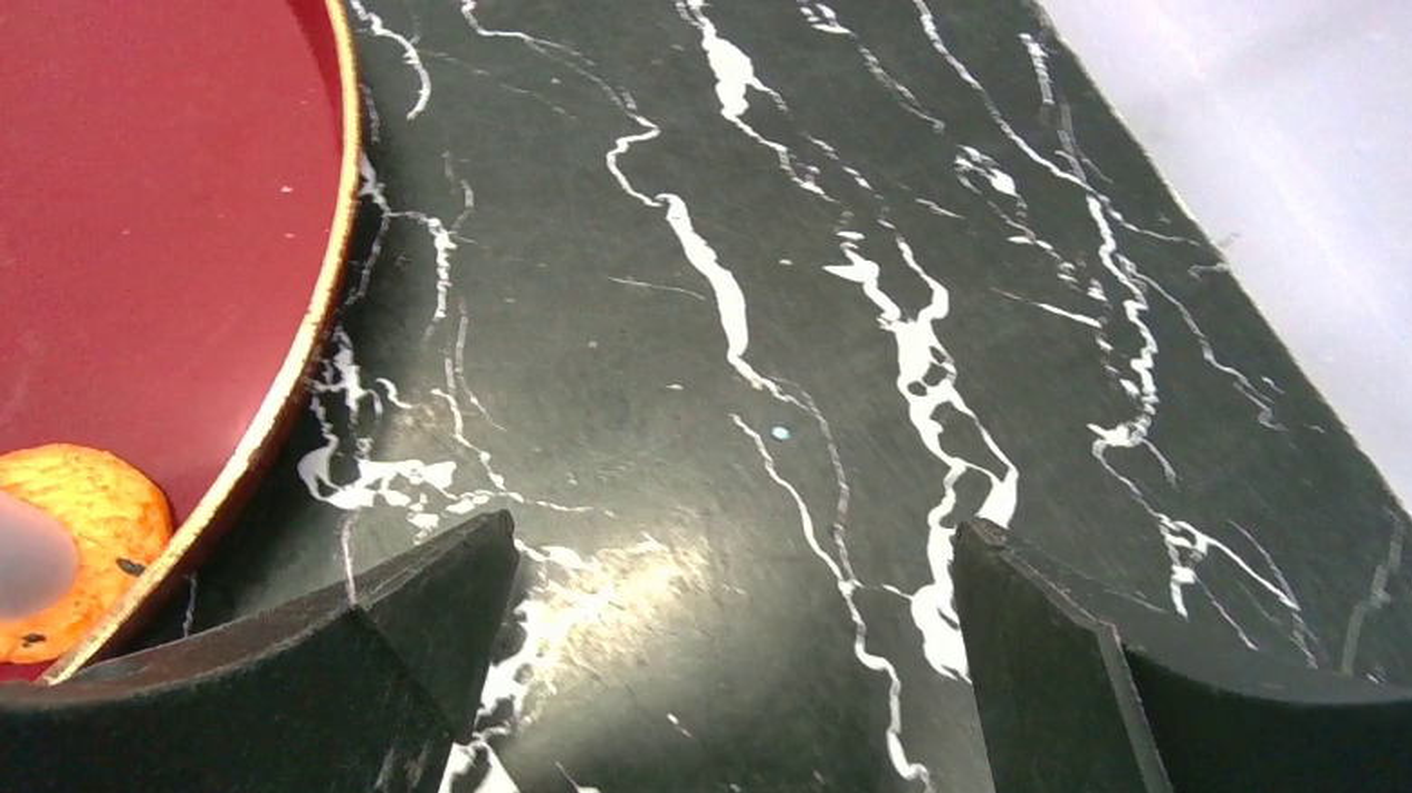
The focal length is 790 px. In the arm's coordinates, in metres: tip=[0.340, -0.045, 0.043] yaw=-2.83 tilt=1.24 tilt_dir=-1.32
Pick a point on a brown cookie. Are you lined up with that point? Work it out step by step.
Brown cookie: at (64, 535)
Going straight down, the gripper lands at: (710, 568)
Gap right in the picture ~ -0.120 m
Gap up in the picture ~ -0.001 m
Picture right, in the arm's axes = (cos(yaw), sin(yaw)) = (cos(-2.83), sin(-2.83)) = (-0.952, -0.307)
Picture up, in the arm's axes = (-sin(yaw), cos(yaw)) = (0.307, -0.952)
Move = gap right * picture right + gap up * picture up = -0.120 * (-0.952, -0.307) + (-0.001) * (0.307, -0.952) = (0.114, 0.038) m
Goal = tip + move = (0.340, -0.045) + (0.114, 0.038) = (0.454, -0.007) m
Length of the move = sqrt(0.114**2 + 0.038**2) = 0.120 m
Lined up (within 0.02 m)? 0.120 >= 0.02, so no
